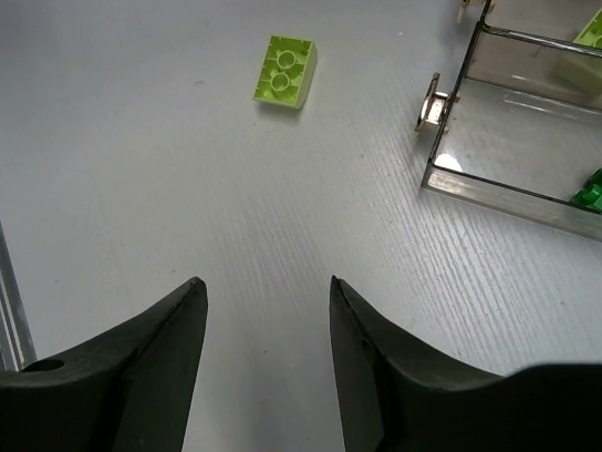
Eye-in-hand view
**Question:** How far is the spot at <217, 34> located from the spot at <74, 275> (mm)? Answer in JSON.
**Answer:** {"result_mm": 219}

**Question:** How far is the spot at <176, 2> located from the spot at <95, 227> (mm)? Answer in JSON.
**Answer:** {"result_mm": 191}

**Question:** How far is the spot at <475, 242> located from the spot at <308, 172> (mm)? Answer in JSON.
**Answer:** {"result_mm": 120}

